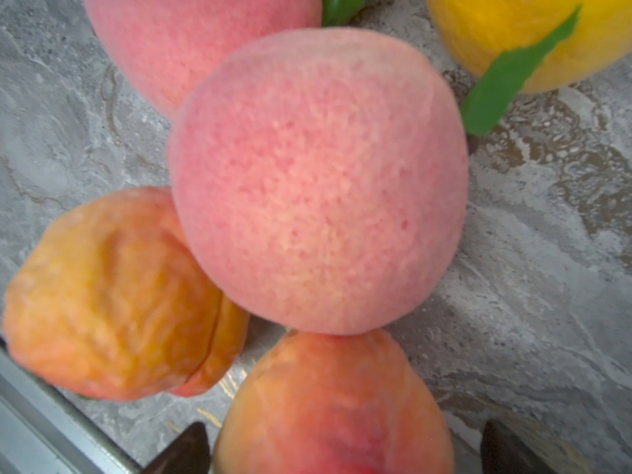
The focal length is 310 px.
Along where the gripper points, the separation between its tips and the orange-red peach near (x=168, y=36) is 4.1 centimetres.
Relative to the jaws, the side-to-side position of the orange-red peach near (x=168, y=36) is 5.1 centimetres left.
